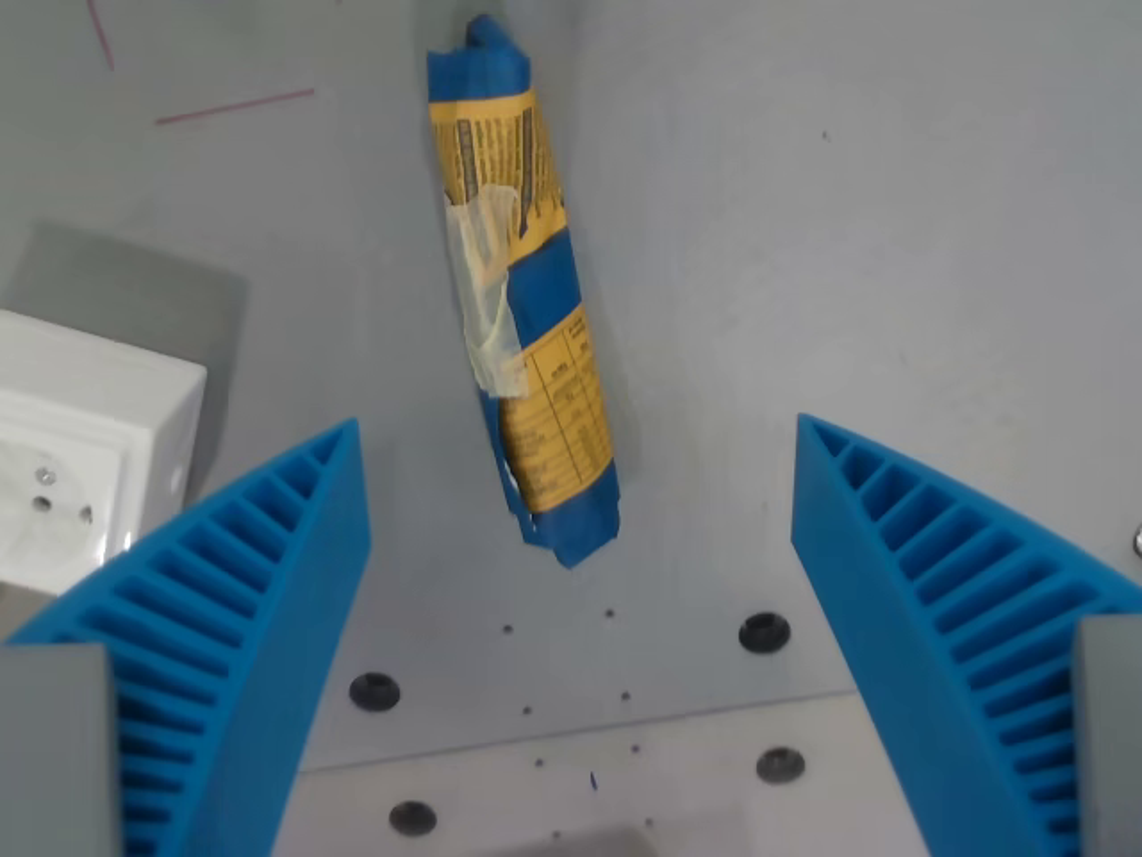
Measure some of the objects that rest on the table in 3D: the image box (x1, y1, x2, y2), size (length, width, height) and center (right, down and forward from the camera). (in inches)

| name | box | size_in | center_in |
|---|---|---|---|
| blue and yellow wrapper | [428, 16, 619, 568] | [5.9, 1.3, 1.4] | [-0.5, -1.4, 12.1] |

